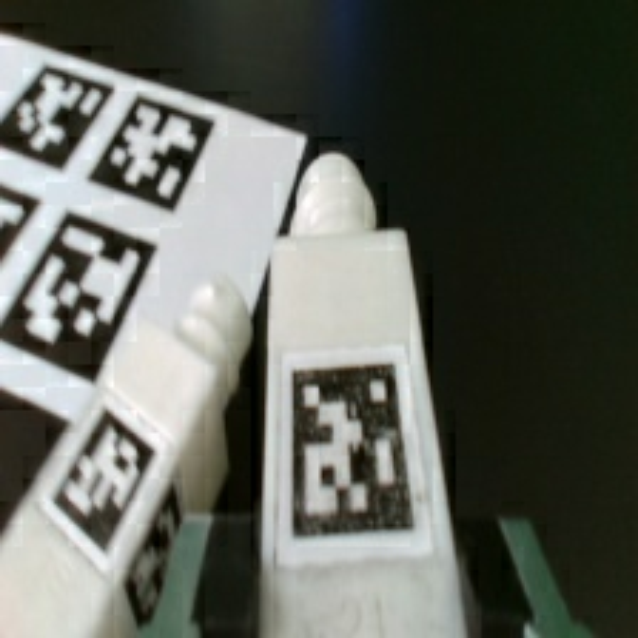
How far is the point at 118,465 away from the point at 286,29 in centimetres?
21.5

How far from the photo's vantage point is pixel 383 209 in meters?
0.222

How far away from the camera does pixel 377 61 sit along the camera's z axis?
0.929ft

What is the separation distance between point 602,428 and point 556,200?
83 mm

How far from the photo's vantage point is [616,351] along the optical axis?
0.624 ft

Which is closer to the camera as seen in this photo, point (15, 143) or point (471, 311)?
point (471, 311)

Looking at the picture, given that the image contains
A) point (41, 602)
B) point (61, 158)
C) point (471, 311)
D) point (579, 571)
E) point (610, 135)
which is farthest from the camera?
point (610, 135)

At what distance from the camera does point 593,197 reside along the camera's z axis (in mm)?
234

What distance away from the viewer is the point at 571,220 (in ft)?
0.739

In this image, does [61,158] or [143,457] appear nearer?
[143,457]

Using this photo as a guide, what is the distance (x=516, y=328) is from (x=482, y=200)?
0.051 m

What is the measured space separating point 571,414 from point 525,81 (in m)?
0.151

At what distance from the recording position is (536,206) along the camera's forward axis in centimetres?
22.9

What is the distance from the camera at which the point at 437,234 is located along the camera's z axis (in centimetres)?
21.6

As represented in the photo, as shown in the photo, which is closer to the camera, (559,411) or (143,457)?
(143,457)

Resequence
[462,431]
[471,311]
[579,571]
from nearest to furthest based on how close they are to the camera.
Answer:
[579,571]
[462,431]
[471,311]

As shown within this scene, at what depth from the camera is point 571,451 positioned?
16.8 centimetres

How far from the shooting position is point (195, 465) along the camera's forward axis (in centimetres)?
13.6

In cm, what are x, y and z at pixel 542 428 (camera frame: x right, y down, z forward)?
(8.4, 2.5, 17.2)

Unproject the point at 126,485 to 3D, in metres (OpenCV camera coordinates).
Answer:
(-0.053, 0.026, 0.123)

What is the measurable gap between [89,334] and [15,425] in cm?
3.1

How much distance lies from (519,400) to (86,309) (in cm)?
17.6

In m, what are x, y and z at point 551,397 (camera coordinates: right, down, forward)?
(0.090, 0.019, 0.179)
